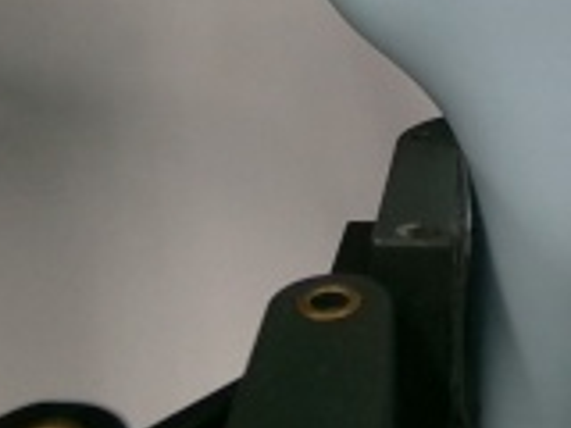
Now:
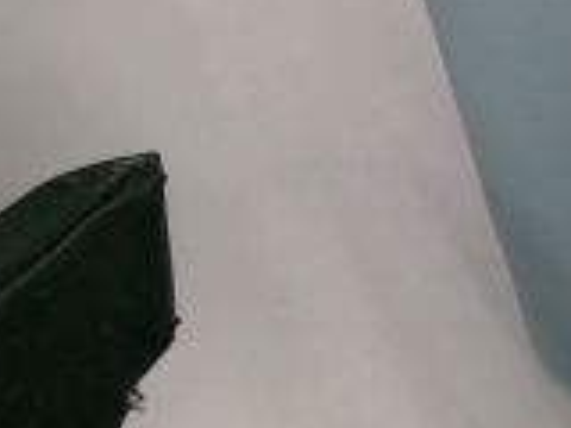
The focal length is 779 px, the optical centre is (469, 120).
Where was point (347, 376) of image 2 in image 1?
hidden
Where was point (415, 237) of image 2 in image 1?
hidden
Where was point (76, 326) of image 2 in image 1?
on the gripper
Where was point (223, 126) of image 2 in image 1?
[286, 134]
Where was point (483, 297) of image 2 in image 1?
hidden
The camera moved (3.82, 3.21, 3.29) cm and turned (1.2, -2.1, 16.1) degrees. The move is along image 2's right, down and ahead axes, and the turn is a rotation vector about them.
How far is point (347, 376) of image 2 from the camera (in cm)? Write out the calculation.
In image 1: hidden, so can't triangulate
Depth by eye ≈ 25.7 cm
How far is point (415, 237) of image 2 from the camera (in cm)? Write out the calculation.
In image 1: hidden, so can't triangulate
Depth by eye ≈ 29.1 cm
